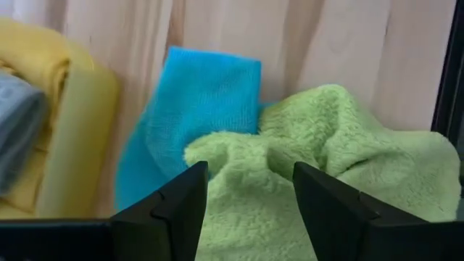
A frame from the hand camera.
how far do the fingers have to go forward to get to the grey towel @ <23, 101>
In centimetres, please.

roughly 1.8 centimetres

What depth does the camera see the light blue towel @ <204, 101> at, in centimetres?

roughly 14.4 centimetres

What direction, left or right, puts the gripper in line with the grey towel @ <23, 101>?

left

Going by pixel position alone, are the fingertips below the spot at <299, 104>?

yes

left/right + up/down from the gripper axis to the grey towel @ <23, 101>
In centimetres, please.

left by 11.6 centimetres / up by 3.0 centimetres

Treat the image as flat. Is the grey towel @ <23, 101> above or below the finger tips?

above

